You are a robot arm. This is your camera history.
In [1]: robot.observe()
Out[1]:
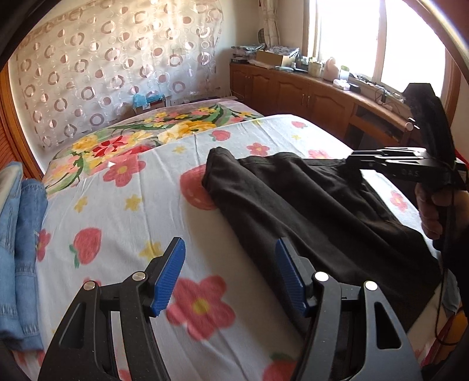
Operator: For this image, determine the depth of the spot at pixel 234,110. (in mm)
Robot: 1039 millimetres
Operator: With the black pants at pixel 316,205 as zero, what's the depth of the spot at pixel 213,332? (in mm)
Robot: -63 millimetres
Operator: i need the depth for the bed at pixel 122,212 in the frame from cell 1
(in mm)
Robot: 179 millimetres
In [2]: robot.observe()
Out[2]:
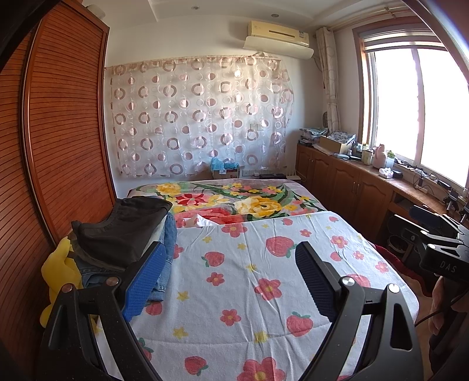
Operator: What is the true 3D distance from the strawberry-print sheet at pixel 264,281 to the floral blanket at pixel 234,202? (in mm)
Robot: 840 millimetres
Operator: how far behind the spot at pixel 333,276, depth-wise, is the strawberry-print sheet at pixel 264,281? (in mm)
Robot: 249 millimetres
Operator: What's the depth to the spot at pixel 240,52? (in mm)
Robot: 1553 millimetres
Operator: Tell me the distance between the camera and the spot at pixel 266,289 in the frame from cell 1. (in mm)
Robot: 131 millimetres
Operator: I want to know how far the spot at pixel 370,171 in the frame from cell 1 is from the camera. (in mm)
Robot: 240 millimetres
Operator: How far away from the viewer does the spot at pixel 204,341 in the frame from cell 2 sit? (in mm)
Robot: 211 millimetres
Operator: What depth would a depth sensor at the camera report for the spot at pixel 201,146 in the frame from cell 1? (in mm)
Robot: 260 millimetres
